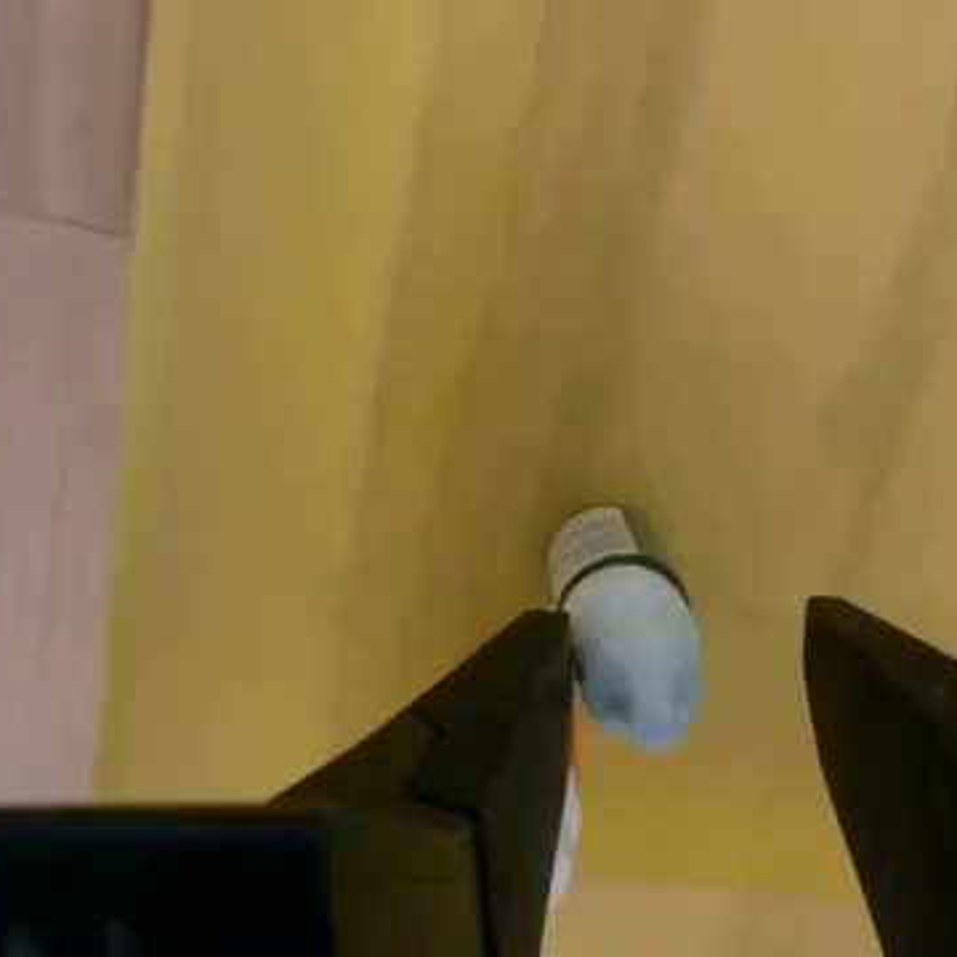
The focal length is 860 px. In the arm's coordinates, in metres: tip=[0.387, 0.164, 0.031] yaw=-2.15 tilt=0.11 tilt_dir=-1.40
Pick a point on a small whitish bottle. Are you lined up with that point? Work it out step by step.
Small whitish bottle: pixel (618, 588)
Going straight down, the gripper lands at: (691, 627)
Error right in the image ≈ -0.009 m
Error up in the image ≈ 0.005 m
Image right, in the arm's axes = (cos(yaw), sin(yaw)) = (cos(-2.15), sin(-2.15)) = (-0.547, -0.837)
Image up, in the arm's axes = (-sin(yaw), cos(yaw)) = (0.837, -0.547)
Move = error right × image right + error up × image up = -0.009 × (-0.547, -0.837) + 0.005 × (0.837, -0.547) = (0.009, 0.005) m
Goal = tip + move = (0.387, 0.164) + (0.009, 0.005) = (0.396, 0.169) m
Distance to move = √(0.009² + 0.005²) = 0.010 m
Lined up (within 0.02 m)? 0.010 < 0.02, so yes
